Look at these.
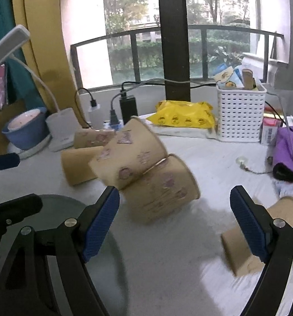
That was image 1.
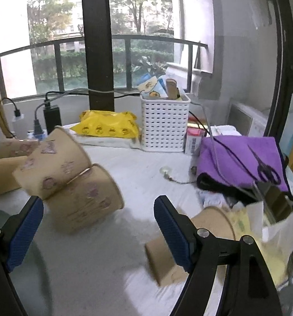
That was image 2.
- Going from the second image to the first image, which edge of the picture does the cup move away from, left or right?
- left
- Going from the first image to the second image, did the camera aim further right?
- yes
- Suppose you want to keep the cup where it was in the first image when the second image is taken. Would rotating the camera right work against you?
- yes
